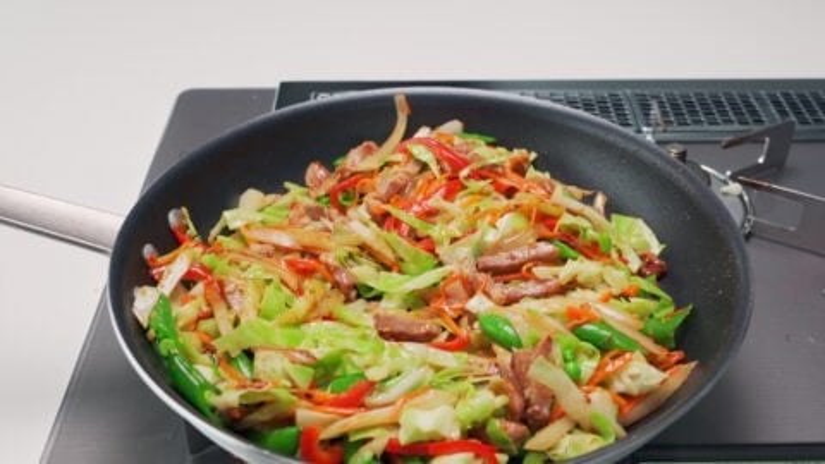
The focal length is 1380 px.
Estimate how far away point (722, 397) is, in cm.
61.8
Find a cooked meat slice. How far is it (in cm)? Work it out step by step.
Position in the image: (531, 387)
Edges: (530, 349), (537, 428)
Size in pixels = sqrt((537 - 530)^2 + (428 - 349)^2) = 79 px
Actual size: about 3.2 cm
Depth = focal length * actual size / size in pixels = 1380 * 3.2 / 79 = 55.9 cm
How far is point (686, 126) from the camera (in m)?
0.80
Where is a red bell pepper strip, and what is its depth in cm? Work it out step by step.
Position in the image: (440, 153)
Edges: (408, 140), (468, 165)
Size in pixels = sqrt((468 - 408)^2 + (165 - 140)^2) = 65 px
Actual size: about 3.3 cm
Depth = focal length * actual size / size in pixels = 1380 * 3.3 / 65 = 70.1 cm
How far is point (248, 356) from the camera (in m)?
0.59
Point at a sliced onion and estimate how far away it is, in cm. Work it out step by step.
Position in the image: (568, 394)
Edges: (533, 361), (621, 437)
Size in pixels = sqrt((621 - 533)^2 + (437 - 361)^2) = 116 px
Actual size: about 4.6 cm
Depth = focal length * actual size / size in pixels = 1380 * 4.6 / 116 = 54.7 cm
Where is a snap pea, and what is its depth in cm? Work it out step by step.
Position in the image: (179, 361)
Edges: (155, 305), (212, 421)
Size in pixels = sqrt((212 - 155)^2 + (421 - 305)^2) = 129 px
Actual size: about 5.3 cm
Depth = focal length * actual size / size in pixels = 1380 * 5.3 / 129 = 56.7 cm
